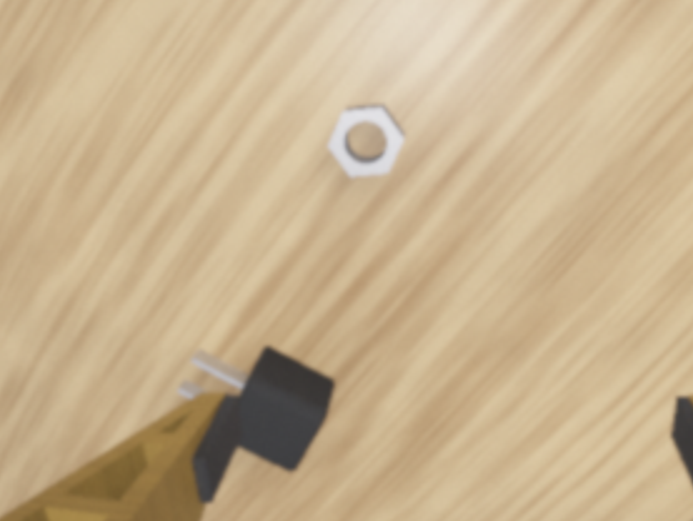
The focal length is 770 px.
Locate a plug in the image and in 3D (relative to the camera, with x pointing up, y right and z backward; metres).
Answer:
(273, 404), at (-0.044, -0.023, -0.236)

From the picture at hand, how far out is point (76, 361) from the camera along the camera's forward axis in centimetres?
27.1

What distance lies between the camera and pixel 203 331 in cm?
26.1

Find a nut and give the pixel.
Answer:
[361, 161]

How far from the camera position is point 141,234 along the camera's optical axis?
251mm

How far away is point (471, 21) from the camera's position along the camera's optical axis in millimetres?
216

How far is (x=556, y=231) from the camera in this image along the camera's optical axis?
9.24 inches

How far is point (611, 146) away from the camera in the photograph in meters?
0.22

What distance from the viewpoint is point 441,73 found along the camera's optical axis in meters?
0.22

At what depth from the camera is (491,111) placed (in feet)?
0.74
